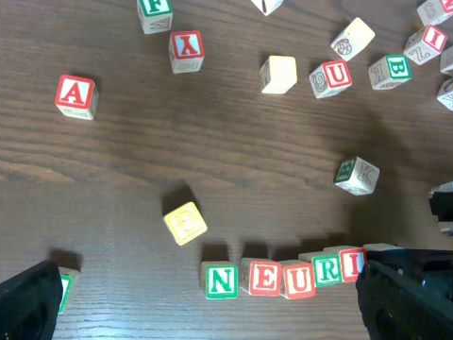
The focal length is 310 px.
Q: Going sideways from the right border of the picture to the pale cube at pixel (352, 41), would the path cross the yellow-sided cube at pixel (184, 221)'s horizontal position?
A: No.
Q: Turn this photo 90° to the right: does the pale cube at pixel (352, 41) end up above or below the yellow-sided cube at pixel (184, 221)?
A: Below.
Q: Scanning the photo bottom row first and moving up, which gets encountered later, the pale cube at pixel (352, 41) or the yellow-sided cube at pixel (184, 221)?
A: The pale cube.
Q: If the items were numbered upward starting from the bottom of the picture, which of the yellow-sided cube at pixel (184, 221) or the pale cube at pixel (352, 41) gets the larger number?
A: The pale cube.
